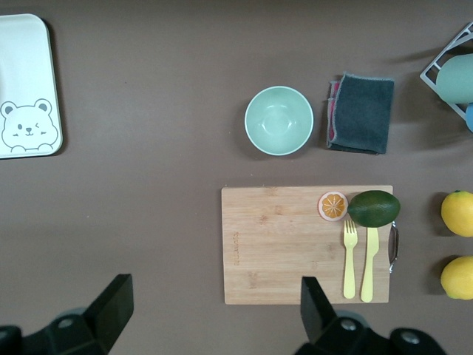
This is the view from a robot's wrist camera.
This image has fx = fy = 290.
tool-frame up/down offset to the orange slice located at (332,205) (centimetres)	down: 3.6
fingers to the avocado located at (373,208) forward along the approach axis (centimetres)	32.4
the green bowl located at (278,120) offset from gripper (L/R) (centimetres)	right: 9.0
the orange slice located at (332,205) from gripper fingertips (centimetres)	42.8
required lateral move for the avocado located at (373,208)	right
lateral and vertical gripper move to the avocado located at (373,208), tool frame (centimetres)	right: 24.7, then down: 2.9
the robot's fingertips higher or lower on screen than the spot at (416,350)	higher
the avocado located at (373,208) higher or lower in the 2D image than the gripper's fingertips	higher
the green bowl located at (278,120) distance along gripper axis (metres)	0.392
